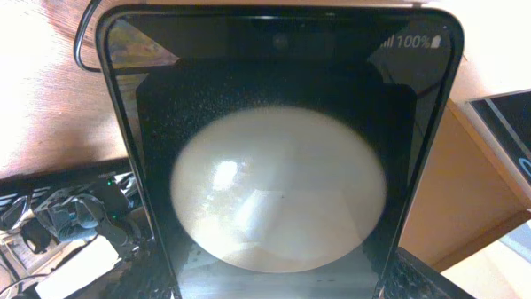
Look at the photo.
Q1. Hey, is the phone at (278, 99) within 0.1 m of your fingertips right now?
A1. yes

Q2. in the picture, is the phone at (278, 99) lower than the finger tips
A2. no

